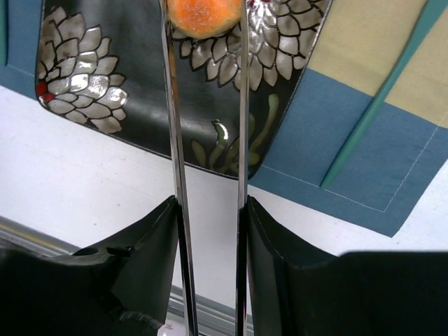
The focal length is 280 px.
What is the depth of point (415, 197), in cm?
23.9
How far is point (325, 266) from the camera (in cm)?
4.1
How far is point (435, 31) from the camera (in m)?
0.20
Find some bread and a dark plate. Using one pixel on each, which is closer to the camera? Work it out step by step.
Bread: at (201, 19), depth ≈ 17.1 cm
Dark plate: at (100, 66), depth ≈ 22.2 cm
Depths: 17.1 < 22.2
Answer: bread
